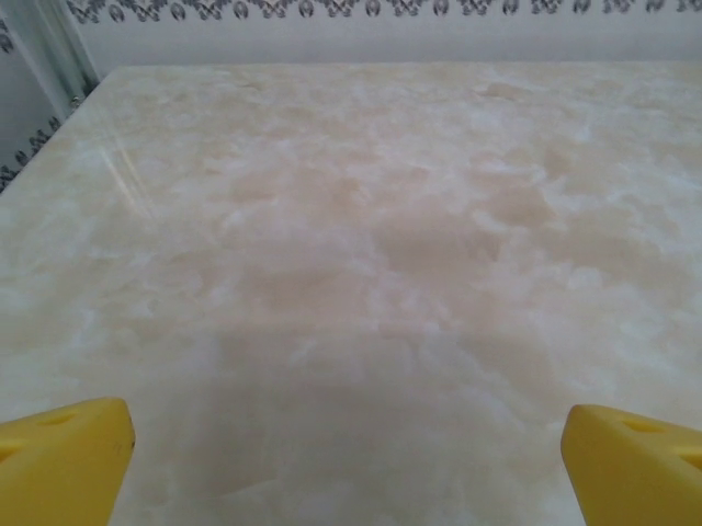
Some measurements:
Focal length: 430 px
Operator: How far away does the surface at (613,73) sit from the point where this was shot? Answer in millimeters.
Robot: ~369 mm
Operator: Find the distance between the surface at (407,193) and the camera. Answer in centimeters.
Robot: ~28.0 cm
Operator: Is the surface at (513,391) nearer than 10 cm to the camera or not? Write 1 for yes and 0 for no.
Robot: 0
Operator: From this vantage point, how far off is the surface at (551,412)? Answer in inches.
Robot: ~7.2 in
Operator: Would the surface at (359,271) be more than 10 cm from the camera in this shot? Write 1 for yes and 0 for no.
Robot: 1
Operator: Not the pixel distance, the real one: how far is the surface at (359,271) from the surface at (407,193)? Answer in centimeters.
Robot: ~7.2 cm
